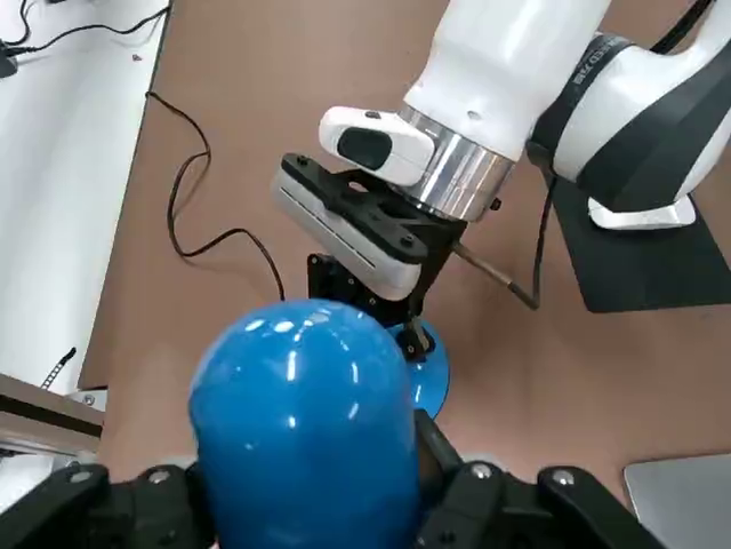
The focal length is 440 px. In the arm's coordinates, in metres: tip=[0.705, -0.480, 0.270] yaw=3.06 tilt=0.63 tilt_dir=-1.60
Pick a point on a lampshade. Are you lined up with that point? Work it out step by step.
Lampshade: at (304, 400)
Spot straight below the gripper: (344, 424)
Error right in the image ≈ -0.001 m
Error up in the image ≈ -0.008 m (as if seen from straight overhead; perspective puts the point's pixel above the landing spot)
Image right, in the arm's axes = (cos(yaw), sin(yaw)) = (cos(3.06), sin(3.06)) = (-0.997, 0.082)
Image up, in the arm's axes = (-sin(yaw), cos(yaw)) = (-0.082, -0.997)
Move = error right · image right + error up · image up = -0.001 · (-0.997, 0.082) + (-0.008) · (-0.082, -0.997) = (0.002, 0.008) m
New position = tip + move = (0.705, -0.480) + (0.002, 0.008) = (0.707, -0.472) m
Length of the move = √(0.002² + 0.008²) = 0.008 m
Lined up (within 0.02 m)? 0.008 < 0.02, so yes
